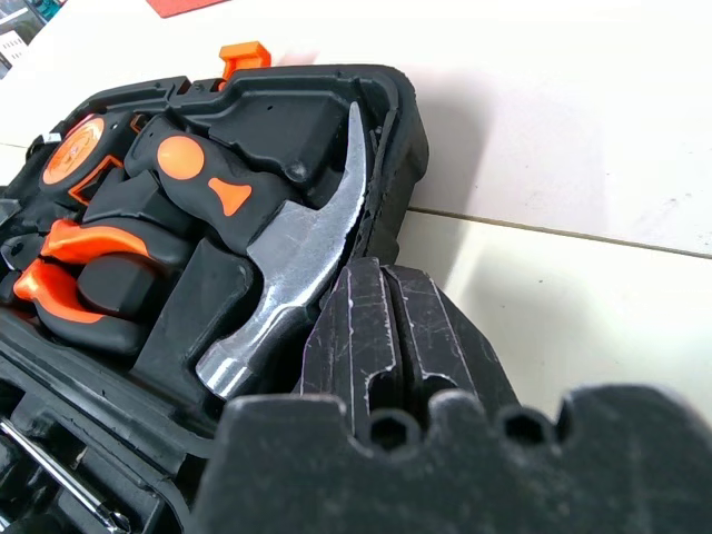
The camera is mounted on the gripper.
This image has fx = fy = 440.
What depth would a depth sensor at the camera report for the hammer at (292, 284)?
Roughly 140 mm.
Need depth of the spot at pixel (287, 60) from the camera.
Roughly 265 mm.
From the camera's point of view, is the spot at pixel (644, 283) more than 300 mm away? Write 1 for yes and 0 for no.
0
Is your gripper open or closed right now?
My gripper is closed, or very nearly so.
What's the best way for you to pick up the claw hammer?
Grip it firmly, allowing for its heavy head.
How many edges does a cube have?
Twelve edges
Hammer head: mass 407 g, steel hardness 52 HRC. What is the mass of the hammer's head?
The hammer's head has a mass of 407 g.
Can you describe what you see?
An open black tool case holding a claw hammer, a tape measure and orange-and-black handled tools sits on a pale surface, with my dark gripper in the foreground.
